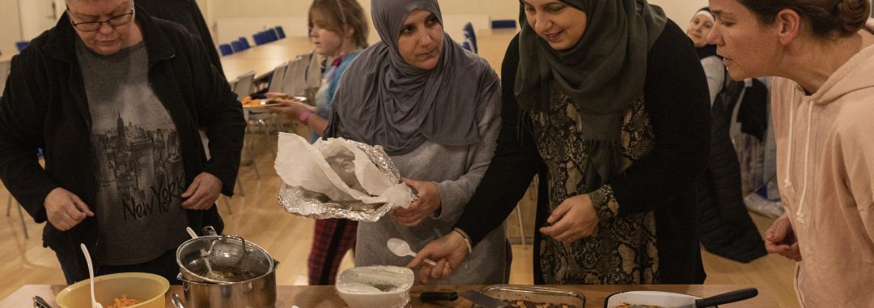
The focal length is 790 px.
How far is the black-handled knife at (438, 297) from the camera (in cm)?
152.8
